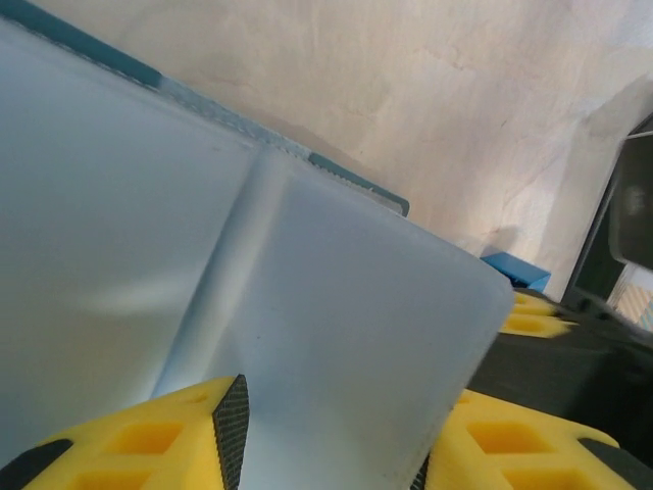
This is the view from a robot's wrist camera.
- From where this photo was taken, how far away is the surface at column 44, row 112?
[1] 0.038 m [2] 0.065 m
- 2
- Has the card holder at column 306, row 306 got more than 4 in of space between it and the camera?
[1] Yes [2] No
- 2
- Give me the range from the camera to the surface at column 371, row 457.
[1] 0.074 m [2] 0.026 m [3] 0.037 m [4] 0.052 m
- 1
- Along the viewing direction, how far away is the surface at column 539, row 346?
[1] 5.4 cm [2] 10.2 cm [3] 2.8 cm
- 2
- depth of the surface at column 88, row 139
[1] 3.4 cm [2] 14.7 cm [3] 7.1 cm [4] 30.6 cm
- 3
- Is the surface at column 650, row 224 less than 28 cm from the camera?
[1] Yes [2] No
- 1
